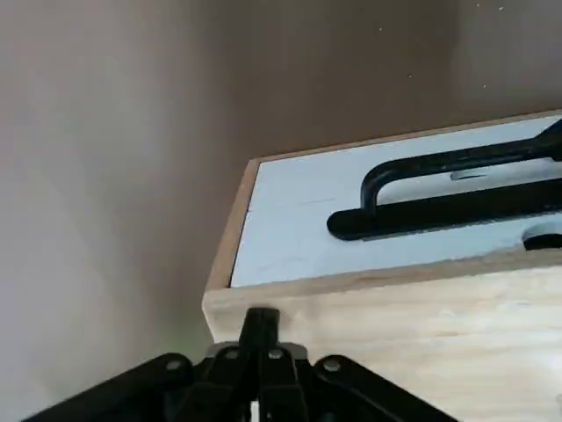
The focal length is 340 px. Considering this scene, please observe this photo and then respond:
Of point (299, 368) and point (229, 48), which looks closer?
point (299, 368)

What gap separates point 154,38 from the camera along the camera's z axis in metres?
0.29

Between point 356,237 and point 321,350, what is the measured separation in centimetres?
6.0

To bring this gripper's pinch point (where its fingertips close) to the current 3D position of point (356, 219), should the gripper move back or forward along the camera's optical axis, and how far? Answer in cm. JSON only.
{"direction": "forward", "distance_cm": 3.3}

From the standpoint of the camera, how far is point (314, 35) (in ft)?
0.94

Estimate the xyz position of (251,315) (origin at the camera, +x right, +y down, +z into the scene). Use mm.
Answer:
(-13, 42, 143)

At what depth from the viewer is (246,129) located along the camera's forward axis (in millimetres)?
325

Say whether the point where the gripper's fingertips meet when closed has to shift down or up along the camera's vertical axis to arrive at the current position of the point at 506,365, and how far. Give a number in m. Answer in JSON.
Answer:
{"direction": "down", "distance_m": 0.026}

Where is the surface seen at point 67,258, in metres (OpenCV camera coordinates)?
(-0.258, 0.052, 0.405)

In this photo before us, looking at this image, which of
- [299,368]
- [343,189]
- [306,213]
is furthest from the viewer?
[343,189]

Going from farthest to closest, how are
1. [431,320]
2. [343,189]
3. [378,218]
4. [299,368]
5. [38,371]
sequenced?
[38,371], [343,189], [378,218], [431,320], [299,368]

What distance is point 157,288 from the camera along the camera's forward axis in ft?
1.39

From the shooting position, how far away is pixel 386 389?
0.299ft

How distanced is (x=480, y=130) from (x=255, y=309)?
10.43 inches

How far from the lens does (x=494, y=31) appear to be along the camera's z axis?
279mm

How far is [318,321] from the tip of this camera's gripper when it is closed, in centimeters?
2.5

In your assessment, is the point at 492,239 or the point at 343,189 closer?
the point at 492,239

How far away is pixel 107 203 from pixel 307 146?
224 millimetres

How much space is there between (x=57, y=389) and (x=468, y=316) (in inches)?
24.25

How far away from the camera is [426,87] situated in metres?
0.30

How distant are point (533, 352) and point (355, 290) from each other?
3.99 inches

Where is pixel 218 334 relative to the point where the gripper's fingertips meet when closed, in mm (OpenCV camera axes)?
(-23, 6, 7)

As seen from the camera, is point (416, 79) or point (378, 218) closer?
point (378, 218)

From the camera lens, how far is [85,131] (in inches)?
13.02

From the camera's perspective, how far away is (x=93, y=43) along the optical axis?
0.29 metres

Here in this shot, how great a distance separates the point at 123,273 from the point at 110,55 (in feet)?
0.80

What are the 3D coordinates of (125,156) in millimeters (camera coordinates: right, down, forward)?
(-159, -59, 342)
